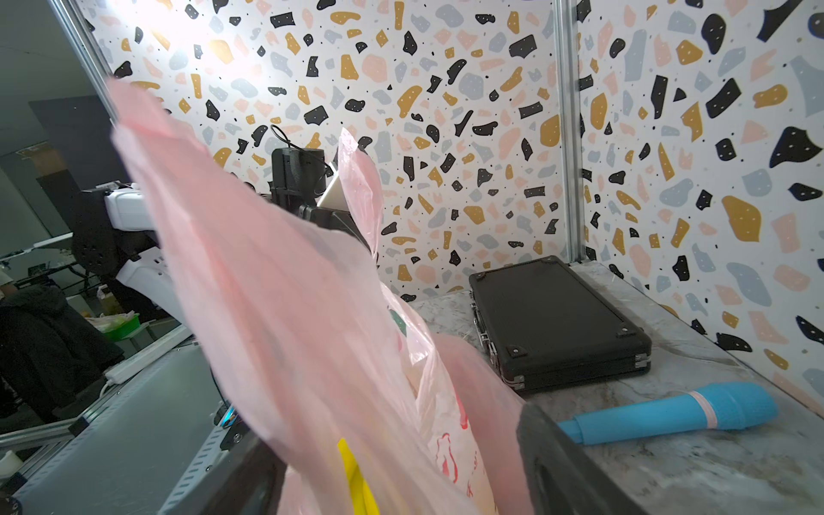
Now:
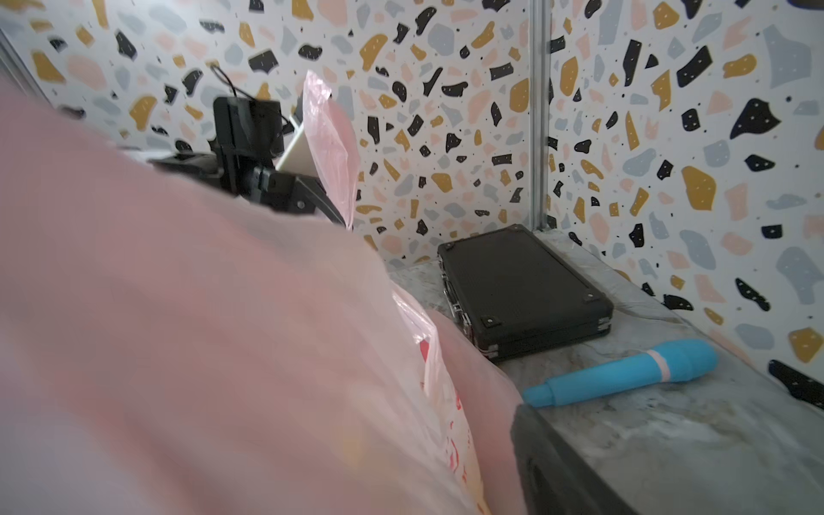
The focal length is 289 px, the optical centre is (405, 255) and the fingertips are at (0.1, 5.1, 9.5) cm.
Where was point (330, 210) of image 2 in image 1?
[359, 240]
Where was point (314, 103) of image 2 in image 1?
[346, 153]
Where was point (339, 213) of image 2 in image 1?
[366, 243]
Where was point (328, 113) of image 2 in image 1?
[356, 160]
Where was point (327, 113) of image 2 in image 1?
[355, 161]
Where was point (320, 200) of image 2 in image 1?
[351, 231]
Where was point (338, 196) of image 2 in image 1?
[365, 228]
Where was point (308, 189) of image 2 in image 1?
[342, 222]
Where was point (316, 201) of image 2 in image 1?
[348, 231]
